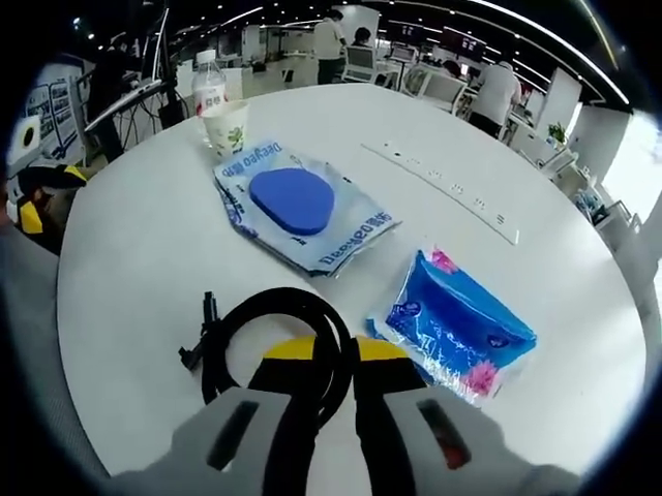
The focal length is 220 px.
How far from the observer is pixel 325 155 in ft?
0.997

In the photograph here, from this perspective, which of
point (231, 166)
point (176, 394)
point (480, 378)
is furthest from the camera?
point (231, 166)

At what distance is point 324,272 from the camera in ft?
0.532

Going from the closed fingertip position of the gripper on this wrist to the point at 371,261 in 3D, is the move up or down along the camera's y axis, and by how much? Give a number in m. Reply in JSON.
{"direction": "up", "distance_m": 0.040}

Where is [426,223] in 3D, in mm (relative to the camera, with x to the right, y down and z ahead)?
(104, -24, 233)

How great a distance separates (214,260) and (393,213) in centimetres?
19.2

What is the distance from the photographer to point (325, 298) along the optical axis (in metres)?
0.169

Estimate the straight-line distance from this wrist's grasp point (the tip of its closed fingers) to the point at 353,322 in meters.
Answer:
0.030

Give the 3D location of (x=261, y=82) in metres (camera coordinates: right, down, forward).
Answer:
(-1.617, -3.568, 3.624)

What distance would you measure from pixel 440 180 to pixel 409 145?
0.113 m

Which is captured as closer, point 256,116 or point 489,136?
point 256,116

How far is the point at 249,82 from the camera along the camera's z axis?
3.575 metres

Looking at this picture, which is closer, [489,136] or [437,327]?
[437,327]

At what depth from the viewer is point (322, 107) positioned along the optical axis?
460 millimetres

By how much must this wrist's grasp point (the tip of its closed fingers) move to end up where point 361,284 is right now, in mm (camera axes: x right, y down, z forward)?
(11, -22, 51)

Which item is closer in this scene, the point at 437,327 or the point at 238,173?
the point at 437,327

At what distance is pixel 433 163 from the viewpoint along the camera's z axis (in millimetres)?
329

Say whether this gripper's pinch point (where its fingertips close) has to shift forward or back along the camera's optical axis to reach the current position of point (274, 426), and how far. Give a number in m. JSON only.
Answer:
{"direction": "back", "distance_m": 0.082}

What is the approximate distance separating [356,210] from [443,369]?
167 millimetres

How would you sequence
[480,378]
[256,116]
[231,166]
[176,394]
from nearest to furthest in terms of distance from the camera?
[176,394] → [480,378] → [231,166] → [256,116]

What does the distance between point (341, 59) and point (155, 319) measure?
3.556m

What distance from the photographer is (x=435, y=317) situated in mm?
148

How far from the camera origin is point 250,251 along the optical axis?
189 mm

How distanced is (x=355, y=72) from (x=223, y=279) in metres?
2.968

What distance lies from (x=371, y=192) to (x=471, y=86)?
2.939m

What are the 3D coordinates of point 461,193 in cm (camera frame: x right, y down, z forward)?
(19.1, -7.6, 28.4)

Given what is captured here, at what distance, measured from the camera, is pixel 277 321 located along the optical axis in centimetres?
15.2
